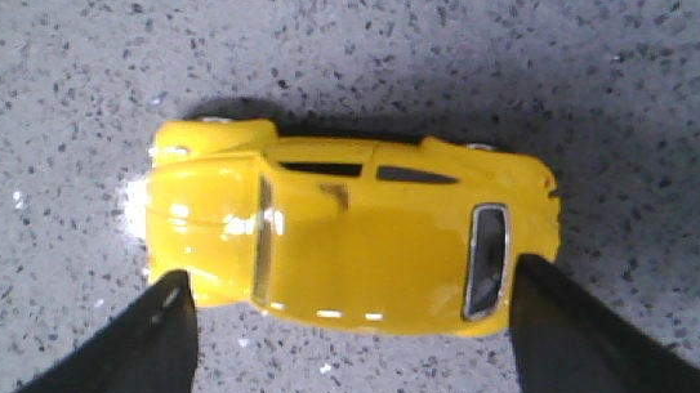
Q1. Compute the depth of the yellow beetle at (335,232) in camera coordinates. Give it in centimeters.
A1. Roughly 13.7 centimeters.

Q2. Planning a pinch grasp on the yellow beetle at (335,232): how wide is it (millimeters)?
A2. Roughly 45 millimeters.

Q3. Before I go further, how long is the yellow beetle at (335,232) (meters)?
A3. Roughly 0.099 meters.

